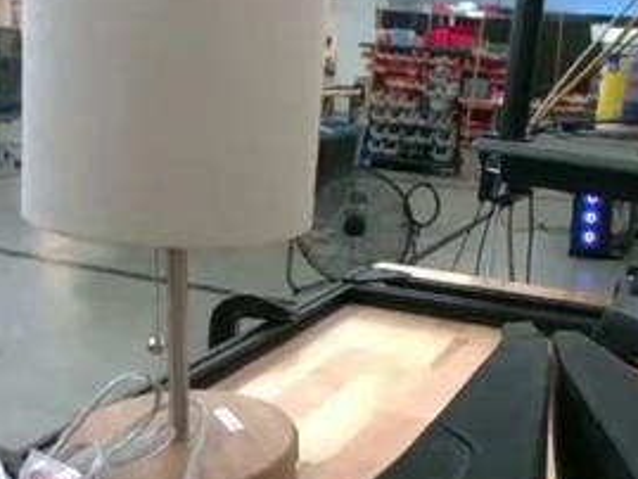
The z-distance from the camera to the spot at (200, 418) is 54.7 centimetres.
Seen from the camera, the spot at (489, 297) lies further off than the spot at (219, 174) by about 48.7 centimetres.
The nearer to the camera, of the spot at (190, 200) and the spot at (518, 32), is the spot at (190, 200).
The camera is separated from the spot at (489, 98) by 467.5 centimetres.
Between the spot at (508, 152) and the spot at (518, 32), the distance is 19.2 centimetres.
